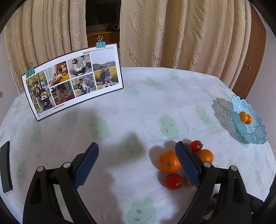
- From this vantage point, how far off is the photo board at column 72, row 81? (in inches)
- 9.2 in
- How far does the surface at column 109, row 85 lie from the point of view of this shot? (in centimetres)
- 29.7 cm
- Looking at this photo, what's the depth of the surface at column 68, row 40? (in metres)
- 0.350 m
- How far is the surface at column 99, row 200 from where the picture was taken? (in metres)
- 0.116 m
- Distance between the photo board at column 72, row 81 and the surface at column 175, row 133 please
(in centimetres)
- 28.6 cm
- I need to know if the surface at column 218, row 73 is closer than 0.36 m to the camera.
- no
